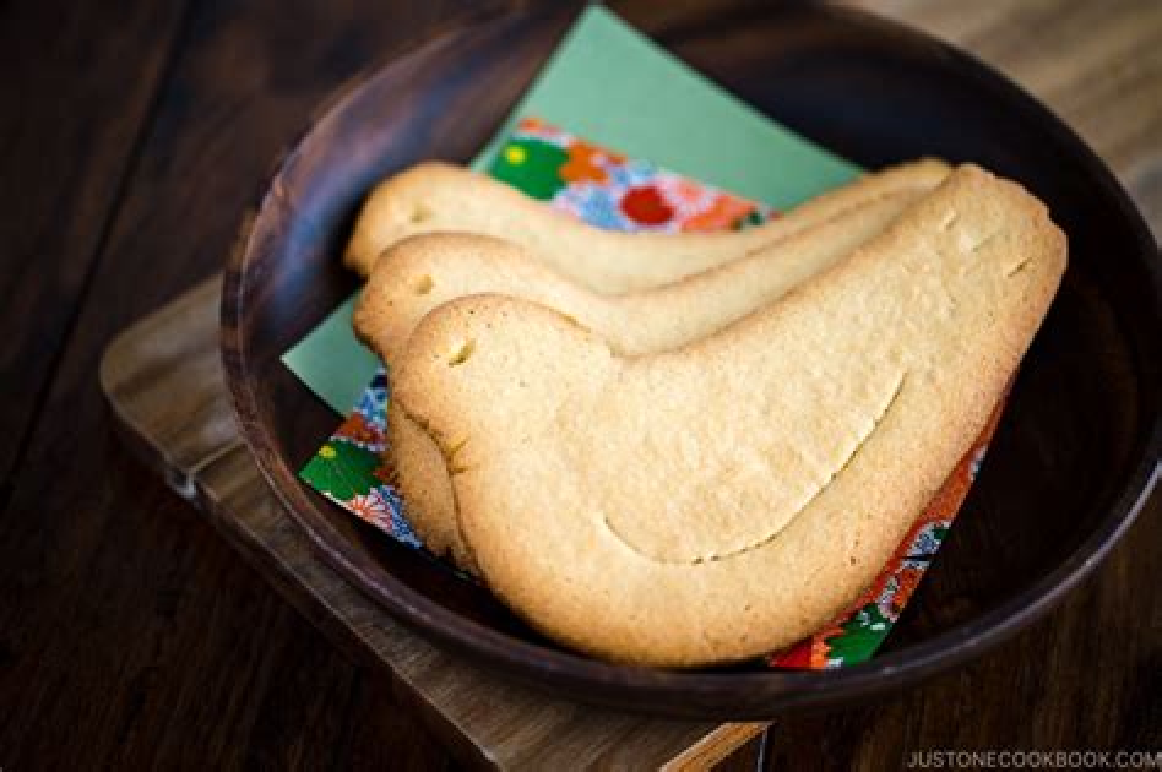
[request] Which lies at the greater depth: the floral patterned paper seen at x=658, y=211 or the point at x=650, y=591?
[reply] floral patterned paper seen at x=658, y=211
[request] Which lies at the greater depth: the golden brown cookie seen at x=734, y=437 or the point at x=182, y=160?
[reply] point at x=182, y=160
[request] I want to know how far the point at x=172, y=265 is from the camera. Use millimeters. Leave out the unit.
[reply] 399
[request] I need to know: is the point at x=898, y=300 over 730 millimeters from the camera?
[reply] No
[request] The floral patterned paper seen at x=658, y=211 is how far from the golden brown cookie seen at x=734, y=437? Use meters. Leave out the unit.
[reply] 0.078
